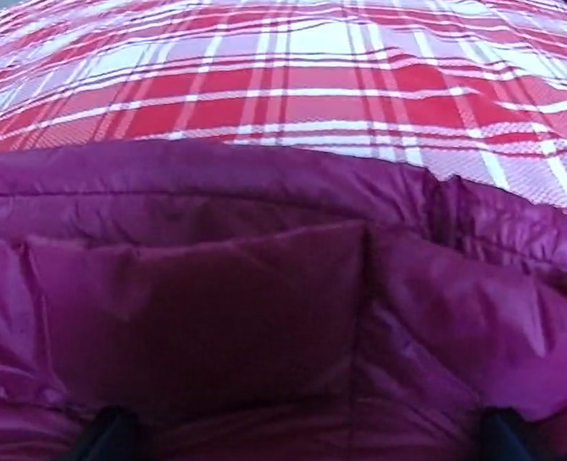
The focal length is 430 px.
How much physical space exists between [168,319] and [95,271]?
0.023 metres

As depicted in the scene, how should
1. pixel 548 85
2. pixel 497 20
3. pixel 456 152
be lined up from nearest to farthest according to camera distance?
1. pixel 456 152
2. pixel 548 85
3. pixel 497 20

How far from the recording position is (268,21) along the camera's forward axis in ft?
1.270

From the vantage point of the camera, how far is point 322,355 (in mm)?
102

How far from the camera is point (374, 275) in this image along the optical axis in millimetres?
101

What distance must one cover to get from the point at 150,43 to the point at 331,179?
0.345 meters

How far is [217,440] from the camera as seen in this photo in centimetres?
10.0

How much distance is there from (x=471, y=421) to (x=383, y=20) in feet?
1.257

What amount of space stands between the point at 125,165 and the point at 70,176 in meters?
0.019

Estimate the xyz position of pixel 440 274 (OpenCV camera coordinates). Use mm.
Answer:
(38, 10, 98)

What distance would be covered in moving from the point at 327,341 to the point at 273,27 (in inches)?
13.69

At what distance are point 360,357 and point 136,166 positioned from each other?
0.082 meters

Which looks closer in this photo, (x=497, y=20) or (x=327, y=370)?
(x=327, y=370)

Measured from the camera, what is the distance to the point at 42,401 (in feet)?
0.346

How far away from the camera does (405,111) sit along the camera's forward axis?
241mm

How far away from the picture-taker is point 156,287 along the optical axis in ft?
0.325

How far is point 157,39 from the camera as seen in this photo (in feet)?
1.255

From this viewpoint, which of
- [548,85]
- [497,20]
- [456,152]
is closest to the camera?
[456,152]

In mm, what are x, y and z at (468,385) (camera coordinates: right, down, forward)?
(49, 40, 99)

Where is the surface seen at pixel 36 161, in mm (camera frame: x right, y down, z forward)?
(-80, -25, 122)

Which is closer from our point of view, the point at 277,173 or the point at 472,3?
the point at 277,173

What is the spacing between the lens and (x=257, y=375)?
4.05 inches

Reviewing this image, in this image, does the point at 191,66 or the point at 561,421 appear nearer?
the point at 561,421
